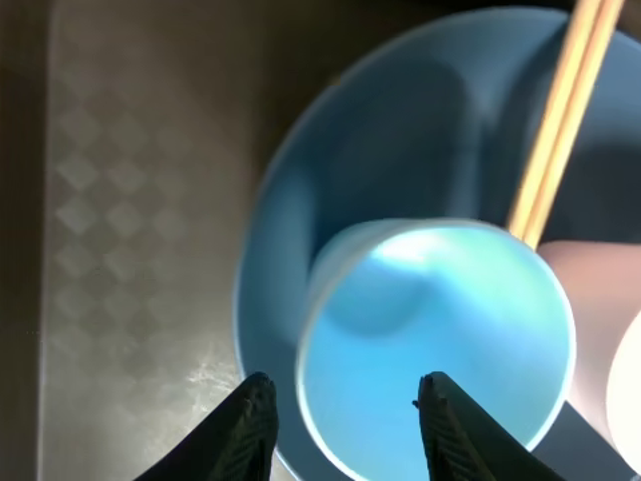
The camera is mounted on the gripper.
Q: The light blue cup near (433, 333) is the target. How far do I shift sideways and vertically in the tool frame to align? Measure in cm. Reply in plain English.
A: Aligning the claw with the light blue cup near (433, 333) in the gripper's frame takes 3.5 centimetres right and 3.4 centimetres down.
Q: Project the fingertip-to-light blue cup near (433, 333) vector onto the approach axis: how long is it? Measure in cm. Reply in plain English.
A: For the fingertips to be even with the light blue cup near (433, 333), the arm must advance 6.5 centimetres.
